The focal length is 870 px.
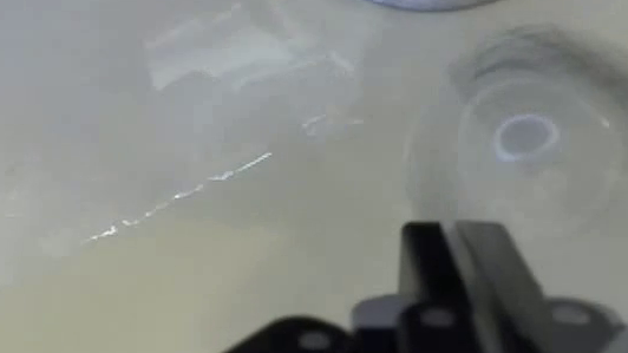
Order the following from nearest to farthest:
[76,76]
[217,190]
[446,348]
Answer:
[446,348] < [76,76] < [217,190]

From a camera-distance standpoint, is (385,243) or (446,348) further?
(385,243)

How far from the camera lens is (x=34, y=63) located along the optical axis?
0.792 ft

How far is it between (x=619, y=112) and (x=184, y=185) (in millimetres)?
134

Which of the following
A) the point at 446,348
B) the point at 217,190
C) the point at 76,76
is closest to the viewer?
the point at 446,348

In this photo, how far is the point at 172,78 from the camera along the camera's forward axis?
0.251m

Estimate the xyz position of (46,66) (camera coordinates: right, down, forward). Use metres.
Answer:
(-0.075, -0.031, 0.243)

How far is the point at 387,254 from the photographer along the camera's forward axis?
293 millimetres

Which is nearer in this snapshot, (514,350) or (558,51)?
(514,350)

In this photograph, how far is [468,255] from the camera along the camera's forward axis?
6.53 inches

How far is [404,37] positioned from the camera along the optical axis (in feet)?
0.848

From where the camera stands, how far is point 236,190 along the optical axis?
0.892 feet

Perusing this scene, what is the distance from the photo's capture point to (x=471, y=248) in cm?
16.2

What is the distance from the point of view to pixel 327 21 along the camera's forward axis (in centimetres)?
25.2

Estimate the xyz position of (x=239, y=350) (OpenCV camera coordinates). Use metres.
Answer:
(-0.010, 0.024, 0.119)

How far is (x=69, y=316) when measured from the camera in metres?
0.284

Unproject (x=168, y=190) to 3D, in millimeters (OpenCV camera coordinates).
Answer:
(-45, 4, 268)

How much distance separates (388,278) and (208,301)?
0.062 m

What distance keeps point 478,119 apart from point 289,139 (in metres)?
0.058

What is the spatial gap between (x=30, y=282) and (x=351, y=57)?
12.5cm

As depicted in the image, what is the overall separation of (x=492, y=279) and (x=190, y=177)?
14.0 cm

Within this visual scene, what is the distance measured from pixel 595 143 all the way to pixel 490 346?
0.149 m

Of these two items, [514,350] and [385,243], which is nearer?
[514,350]
